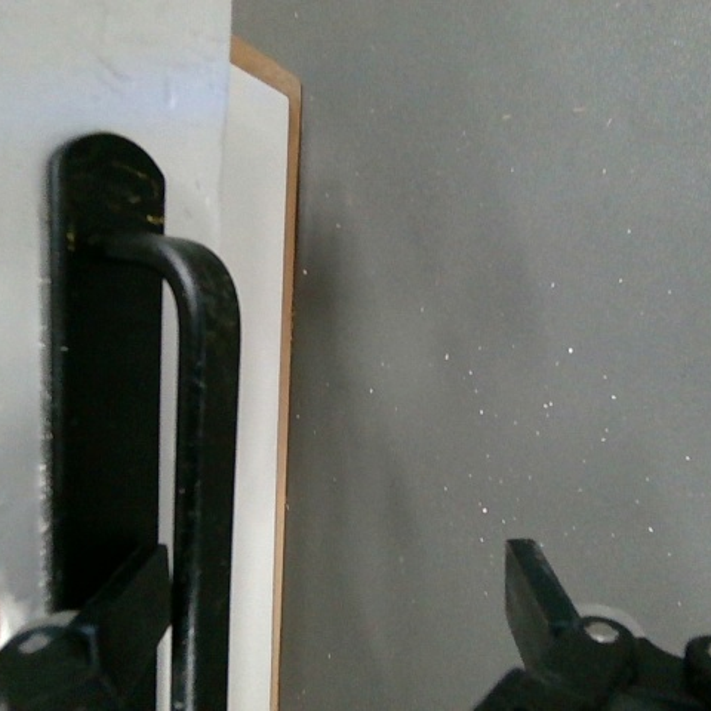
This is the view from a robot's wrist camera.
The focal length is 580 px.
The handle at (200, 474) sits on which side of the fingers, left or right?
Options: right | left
left
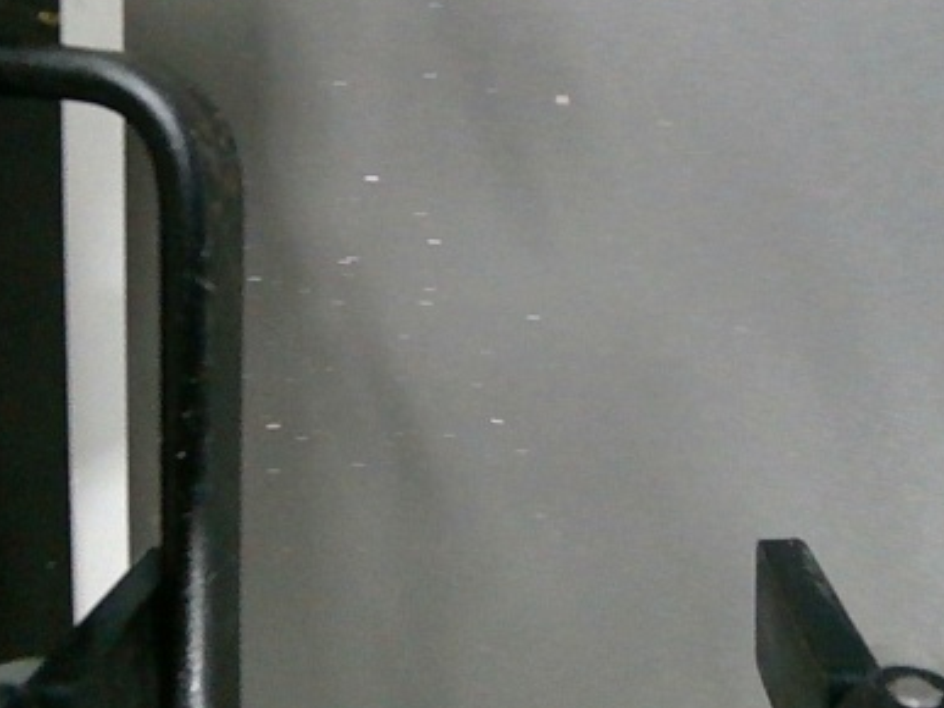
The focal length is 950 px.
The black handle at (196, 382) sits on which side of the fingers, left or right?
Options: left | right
left
